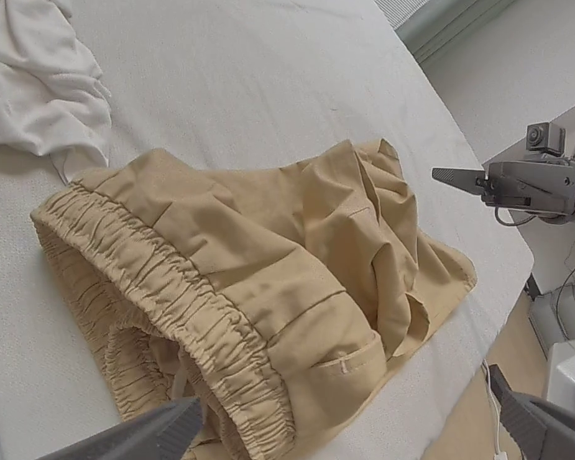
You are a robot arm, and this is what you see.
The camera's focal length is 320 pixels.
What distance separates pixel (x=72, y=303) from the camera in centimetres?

17.0 cm

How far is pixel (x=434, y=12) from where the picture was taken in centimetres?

143.2 cm

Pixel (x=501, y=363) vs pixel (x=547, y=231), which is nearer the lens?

pixel (x=501, y=363)

